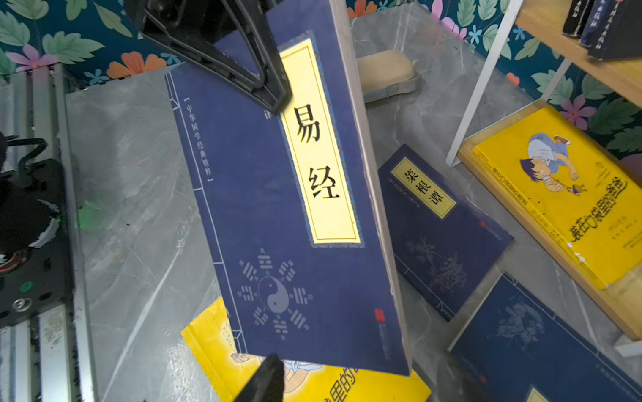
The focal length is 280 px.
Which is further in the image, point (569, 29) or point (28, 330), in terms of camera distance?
point (28, 330)

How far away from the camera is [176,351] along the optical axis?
0.310m

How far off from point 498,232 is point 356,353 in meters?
0.263

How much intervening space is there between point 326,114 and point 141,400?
1.031 ft

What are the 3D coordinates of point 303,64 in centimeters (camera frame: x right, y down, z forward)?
(-0.7, -5.7, 13.0)

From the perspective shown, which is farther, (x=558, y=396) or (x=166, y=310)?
(x=166, y=310)

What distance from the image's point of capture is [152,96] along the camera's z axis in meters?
0.507

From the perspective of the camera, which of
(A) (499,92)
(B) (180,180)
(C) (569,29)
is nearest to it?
(C) (569,29)

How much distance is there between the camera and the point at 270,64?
0.134m

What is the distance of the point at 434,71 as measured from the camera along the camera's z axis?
0.530 metres

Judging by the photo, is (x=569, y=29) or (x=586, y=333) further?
(x=586, y=333)

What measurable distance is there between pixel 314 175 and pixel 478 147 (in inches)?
12.33

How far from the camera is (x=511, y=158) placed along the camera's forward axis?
35.2 cm

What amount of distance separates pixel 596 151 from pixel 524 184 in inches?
4.93

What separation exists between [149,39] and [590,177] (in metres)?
0.470

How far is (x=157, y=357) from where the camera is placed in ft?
1.010

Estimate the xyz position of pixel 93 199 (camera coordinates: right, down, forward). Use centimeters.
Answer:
(-28.8, -0.1, 40.7)

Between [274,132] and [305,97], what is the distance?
28mm

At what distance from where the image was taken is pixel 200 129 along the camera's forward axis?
18.7 cm

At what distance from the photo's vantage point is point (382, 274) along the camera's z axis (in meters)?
0.144

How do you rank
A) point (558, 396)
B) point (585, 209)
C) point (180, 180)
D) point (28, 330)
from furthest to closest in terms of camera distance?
point (180, 180), point (28, 330), point (585, 209), point (558, 396)

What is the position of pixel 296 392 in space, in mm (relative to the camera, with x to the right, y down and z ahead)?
(-21, 168, 271)

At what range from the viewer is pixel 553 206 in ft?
1.032
